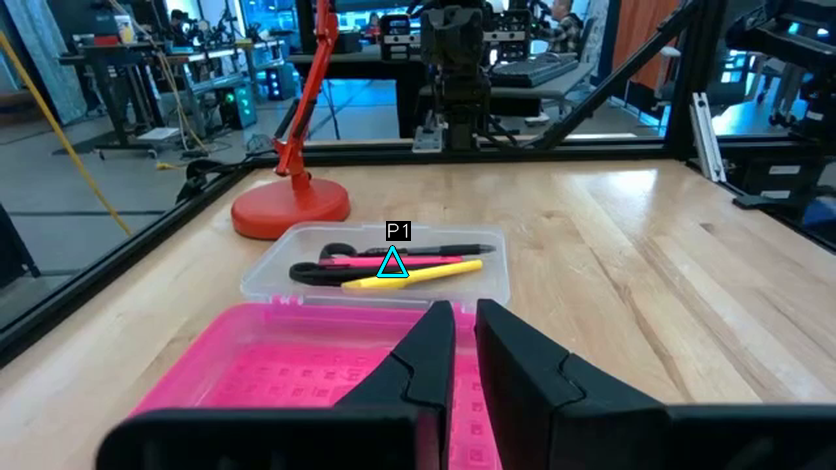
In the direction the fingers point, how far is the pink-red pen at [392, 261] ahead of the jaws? approx. 283 mm
